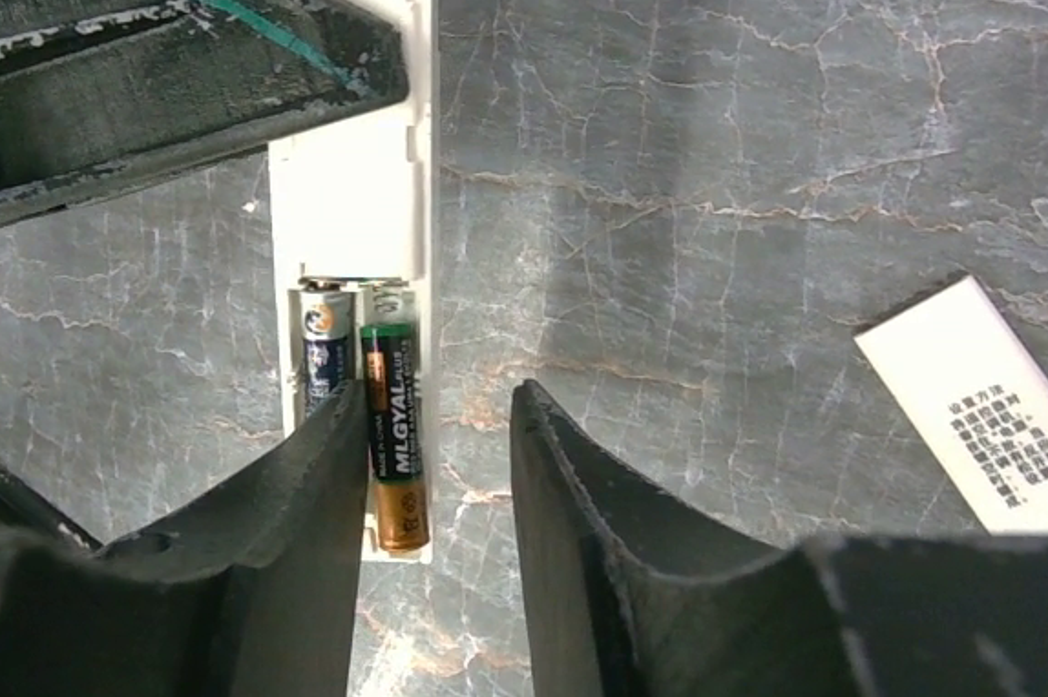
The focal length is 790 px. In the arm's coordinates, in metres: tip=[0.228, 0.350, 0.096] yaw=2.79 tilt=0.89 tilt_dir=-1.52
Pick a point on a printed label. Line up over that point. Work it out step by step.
Printed label: pixel (1001, 431)
Going straight down, the gripper lands at: (438, 394)
Gap right in the picture ≈ 0.104 m
Gap up in the picture ≈ -0.015 m
Picture right, in the arm's axes = (cos(yaw), sin(yaw)) = (cos(2.79), sin(2.79)) = (-0.939, 0.344)
Picture up, in the arm's axes = (-sin(yaw), cos(yaw)) = (-0.344, -0.939)
Move = gap right * picture right + gap up * picture up = 0.104 * (-0.939, 0.344) + (-0.015) * (-0.344, -0.939) = (-0.092, 0.050) m
Goal = tip + move = (0.228, 0.350) + (-0.092, 0.050) = (0.136, 0.400) m
Distance to move = sqrt((-0.092)^2 + 0.050^2) = 0.105 m
Already lined up (within 0.02 m)? 0.105 >= 0.02, so no
